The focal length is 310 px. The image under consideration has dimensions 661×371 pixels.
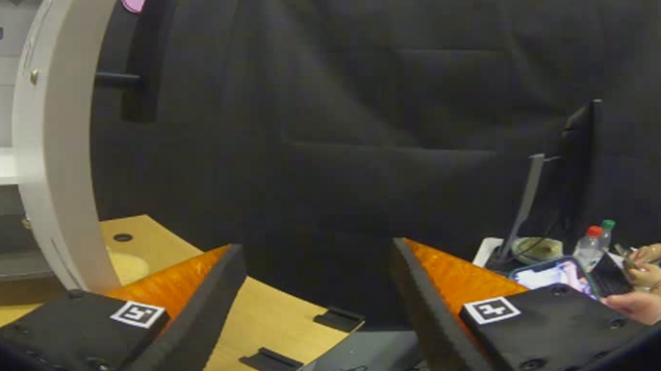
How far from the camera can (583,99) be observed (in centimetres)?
76.5

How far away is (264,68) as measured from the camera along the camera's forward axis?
111.3cm

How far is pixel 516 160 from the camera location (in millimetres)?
885

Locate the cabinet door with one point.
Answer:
[66, 101]

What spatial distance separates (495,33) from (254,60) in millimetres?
913

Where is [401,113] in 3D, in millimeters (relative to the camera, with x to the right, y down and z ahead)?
(236, -265, 992)

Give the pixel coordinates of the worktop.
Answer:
(264, 327)

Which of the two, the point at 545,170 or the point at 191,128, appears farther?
the point at 191,128

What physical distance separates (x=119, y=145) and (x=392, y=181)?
0.94 metres

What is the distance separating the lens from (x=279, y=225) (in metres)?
1.20

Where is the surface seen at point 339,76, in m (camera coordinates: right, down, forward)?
(0.033, -0.437, 1.044)

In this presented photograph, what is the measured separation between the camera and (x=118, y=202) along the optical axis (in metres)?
0.94

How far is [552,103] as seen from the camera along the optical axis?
2.654 ft

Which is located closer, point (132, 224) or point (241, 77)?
point (132, 224)

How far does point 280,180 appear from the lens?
1.16 m

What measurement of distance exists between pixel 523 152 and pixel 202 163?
1178 mm

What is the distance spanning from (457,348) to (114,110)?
3.762ft

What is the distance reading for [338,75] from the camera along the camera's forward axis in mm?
1045
